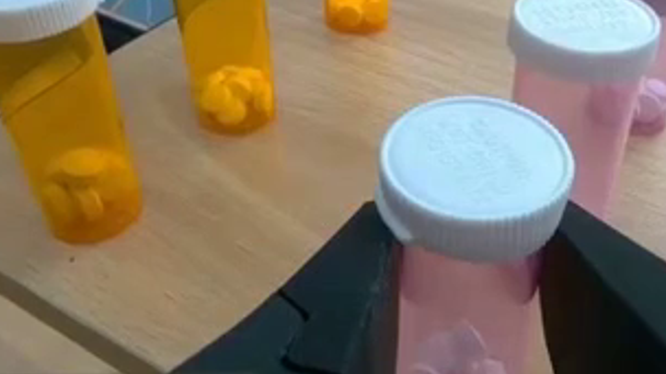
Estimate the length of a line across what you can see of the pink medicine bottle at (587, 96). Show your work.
Real span ≈ 2.3 cm
Edge pixels: (515, 74), (634, 111)
Apparent span = sqrt((634 - 515)^2 + (111 - 74)^2) = 125 px
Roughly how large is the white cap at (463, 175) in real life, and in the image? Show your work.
Real span ≈ 2.4 cm
Edge pixels: (379, 159), (566, 196)
Apparent span = sqrt((566 - 379)^2 + (196 - 159)^2) = 191 px
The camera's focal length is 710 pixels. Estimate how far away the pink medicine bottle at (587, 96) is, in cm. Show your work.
Depth = focal length * real span / apparent span = 710 * 2.3 / 125 = 13.1 cm
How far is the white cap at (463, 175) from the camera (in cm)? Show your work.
Depth = focal length * real span / apparent span = 710 * 2.4 / 191 = 8.9 cm
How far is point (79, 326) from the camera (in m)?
0.148
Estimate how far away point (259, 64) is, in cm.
19.8
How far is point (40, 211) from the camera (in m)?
0.172
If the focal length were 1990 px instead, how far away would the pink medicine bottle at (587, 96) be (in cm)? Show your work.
Depth = focal length * real span / apparent span = 1990 * 2.3 / 125 = 36.6 cm
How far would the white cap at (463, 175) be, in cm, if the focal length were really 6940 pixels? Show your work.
Depth = focal length * real span / apparent span = 6940 * 2.4 / 191 = 87.2 cm
